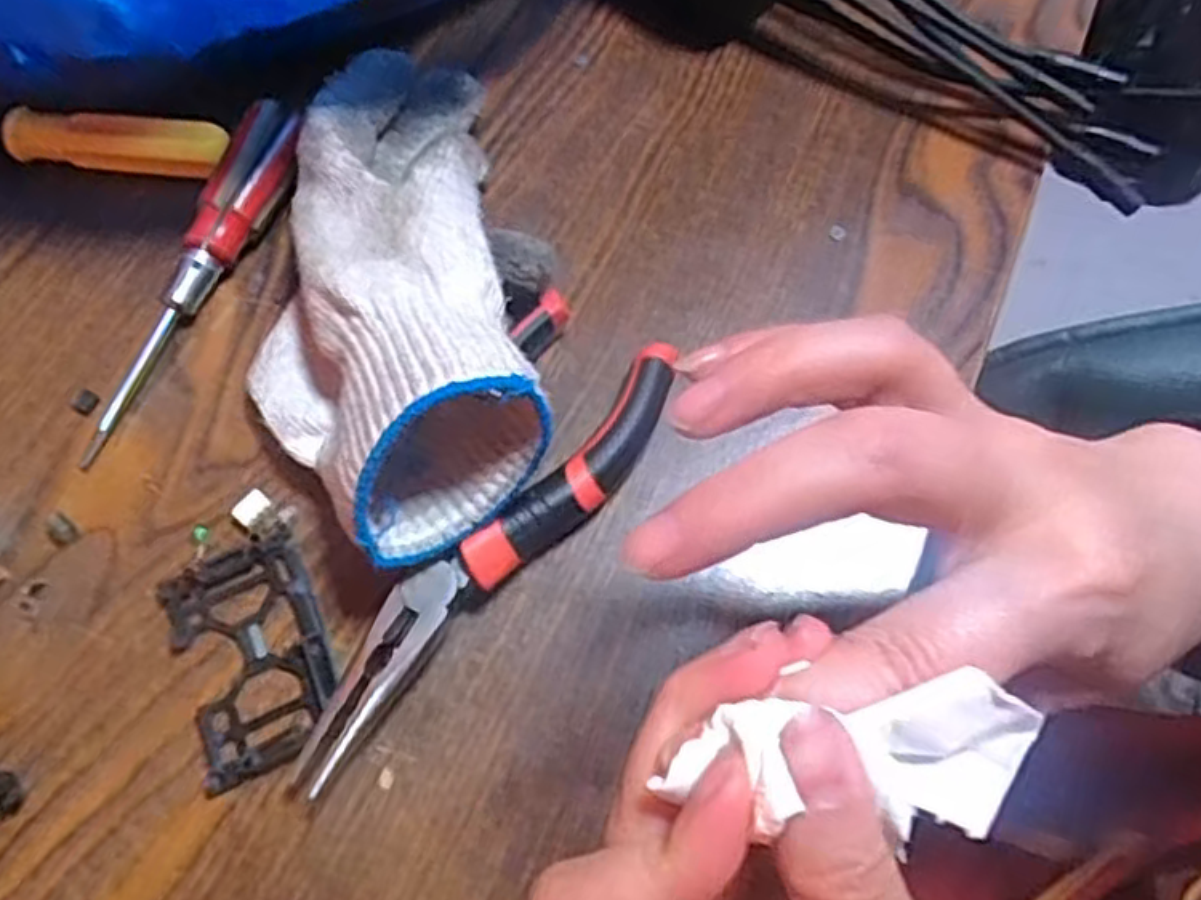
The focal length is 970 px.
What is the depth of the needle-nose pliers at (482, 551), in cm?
28.4
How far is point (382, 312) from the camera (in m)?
0.274
